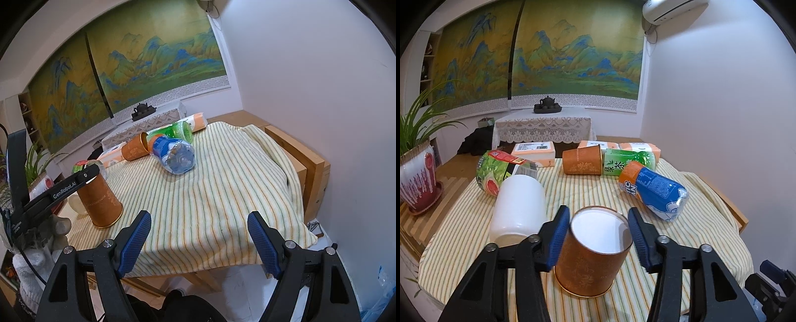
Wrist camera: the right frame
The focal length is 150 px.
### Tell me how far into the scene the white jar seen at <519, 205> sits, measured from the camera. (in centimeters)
15.0 centimeters

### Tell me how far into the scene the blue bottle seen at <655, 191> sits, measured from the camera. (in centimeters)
23.5 centimeters

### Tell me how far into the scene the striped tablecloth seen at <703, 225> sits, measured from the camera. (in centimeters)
22.5 centimeters

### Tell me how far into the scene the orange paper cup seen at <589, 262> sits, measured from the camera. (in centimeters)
9.7 centimeters

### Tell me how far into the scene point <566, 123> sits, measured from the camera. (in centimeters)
98.5 centimeters

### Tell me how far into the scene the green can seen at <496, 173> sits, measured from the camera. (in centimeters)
20.4 centimeters

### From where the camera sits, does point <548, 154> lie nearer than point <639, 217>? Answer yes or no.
No

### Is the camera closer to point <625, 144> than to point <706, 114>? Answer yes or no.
Yes

